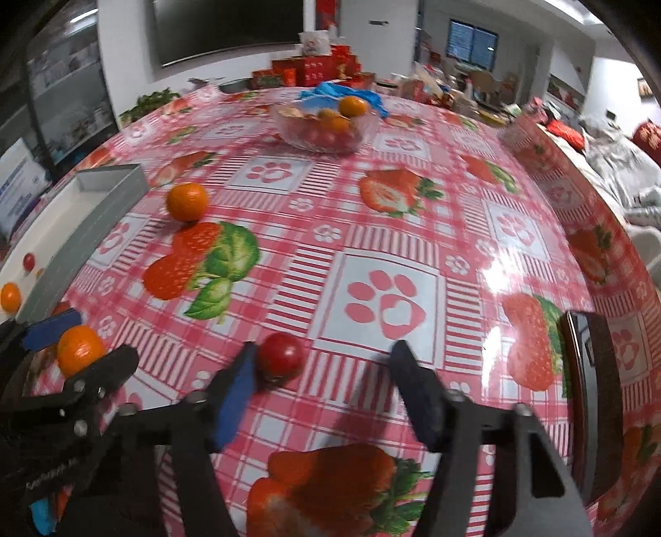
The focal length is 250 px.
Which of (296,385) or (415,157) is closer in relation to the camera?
(296,385)

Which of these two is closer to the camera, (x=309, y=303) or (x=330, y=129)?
(x=309, y=303)

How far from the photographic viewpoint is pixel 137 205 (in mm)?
213

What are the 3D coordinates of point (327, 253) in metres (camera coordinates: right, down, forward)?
(0.003, -0.020, 0.169)

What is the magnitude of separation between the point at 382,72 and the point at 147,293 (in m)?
4.783

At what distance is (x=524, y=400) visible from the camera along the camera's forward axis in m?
0.104

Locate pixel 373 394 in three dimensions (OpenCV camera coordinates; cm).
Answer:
(2.4, 5.5, 11.4)

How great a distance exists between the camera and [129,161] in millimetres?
297

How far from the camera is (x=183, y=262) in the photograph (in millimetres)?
164

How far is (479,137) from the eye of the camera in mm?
358

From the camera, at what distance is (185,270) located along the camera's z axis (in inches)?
6.27

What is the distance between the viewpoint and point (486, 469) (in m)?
0.084

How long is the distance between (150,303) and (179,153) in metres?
0.258

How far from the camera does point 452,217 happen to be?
19.7cm

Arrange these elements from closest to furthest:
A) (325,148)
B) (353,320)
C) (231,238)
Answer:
(353,320), (231,238), (325,148)

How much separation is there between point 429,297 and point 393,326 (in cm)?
3.3

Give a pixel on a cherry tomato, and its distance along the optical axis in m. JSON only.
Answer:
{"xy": [281, 355], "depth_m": 0.108}

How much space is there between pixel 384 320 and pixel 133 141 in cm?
54.4
